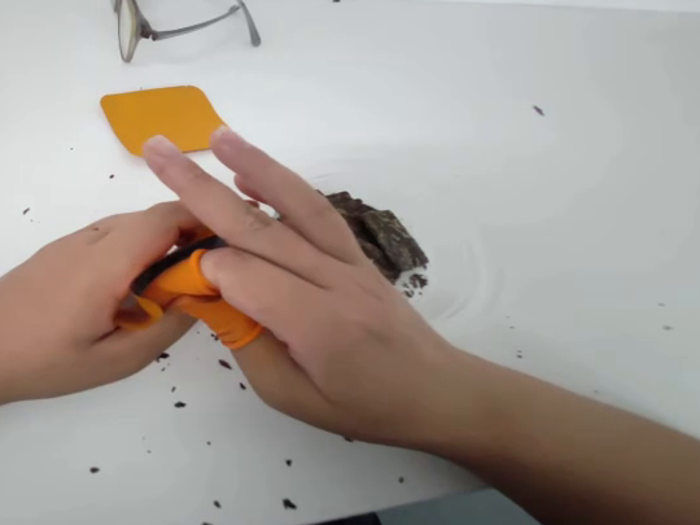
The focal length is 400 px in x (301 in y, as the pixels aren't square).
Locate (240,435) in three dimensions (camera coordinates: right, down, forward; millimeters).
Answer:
(-50, 110, 200)

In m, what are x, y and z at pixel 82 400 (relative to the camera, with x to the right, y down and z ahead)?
(-0.117, 0.089, 0.165)

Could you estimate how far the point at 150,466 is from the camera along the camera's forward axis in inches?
6.83

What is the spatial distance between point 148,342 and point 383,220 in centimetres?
18.5

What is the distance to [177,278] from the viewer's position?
0.126m

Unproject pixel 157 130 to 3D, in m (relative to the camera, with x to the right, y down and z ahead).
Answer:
(-0.115, -0.115, 0.235)

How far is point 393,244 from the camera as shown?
0.907 feet

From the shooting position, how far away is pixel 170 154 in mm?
116

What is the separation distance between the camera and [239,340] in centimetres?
14.3

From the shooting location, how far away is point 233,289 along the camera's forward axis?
123 mm

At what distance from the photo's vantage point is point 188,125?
0.251 m

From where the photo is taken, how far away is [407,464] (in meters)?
0.241

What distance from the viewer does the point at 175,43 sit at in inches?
10.86

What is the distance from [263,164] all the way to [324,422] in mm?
116
